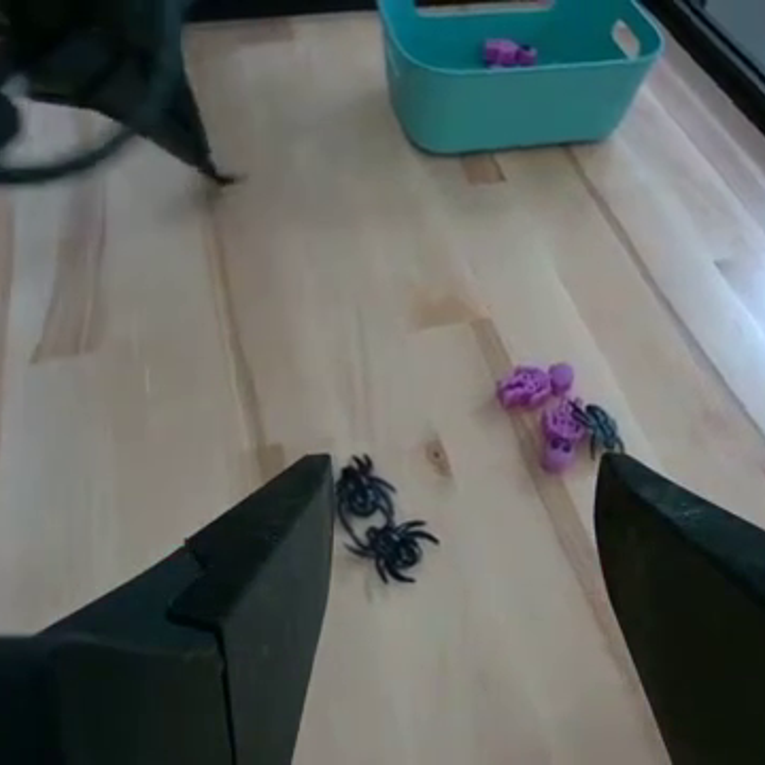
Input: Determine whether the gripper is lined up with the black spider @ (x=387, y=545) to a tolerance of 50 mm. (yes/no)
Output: No.
